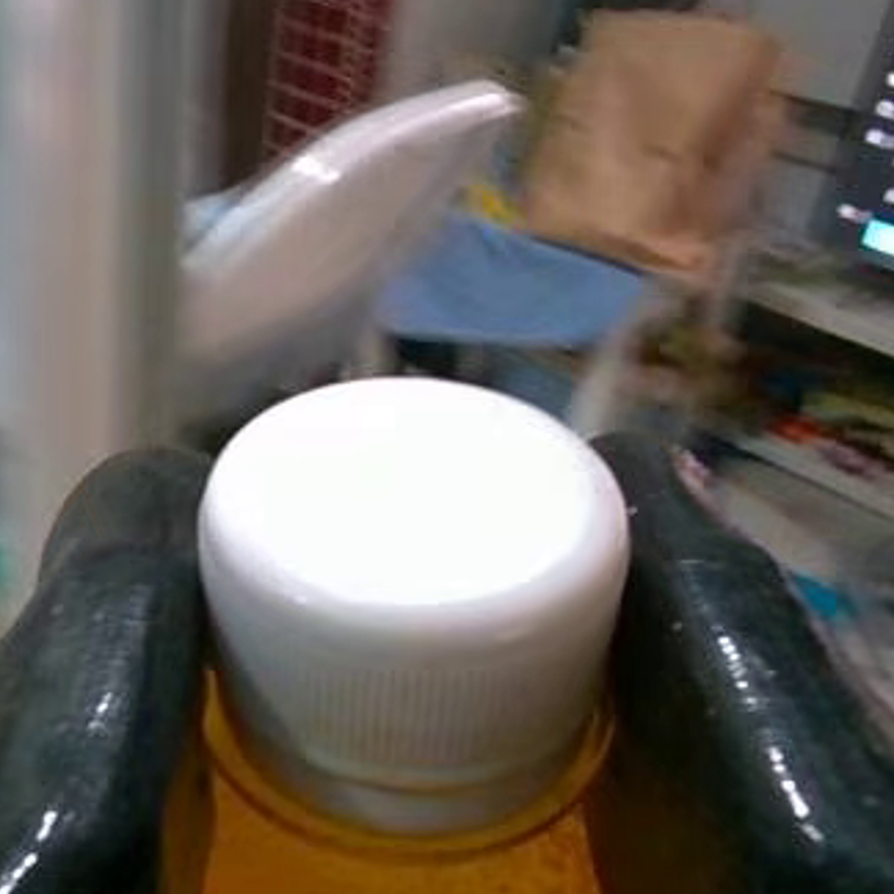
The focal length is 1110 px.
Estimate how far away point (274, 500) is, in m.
0.07
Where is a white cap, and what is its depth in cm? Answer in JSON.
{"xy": [412, 558], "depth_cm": 6.8}
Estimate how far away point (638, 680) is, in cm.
7.2
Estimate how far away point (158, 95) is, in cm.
52.3
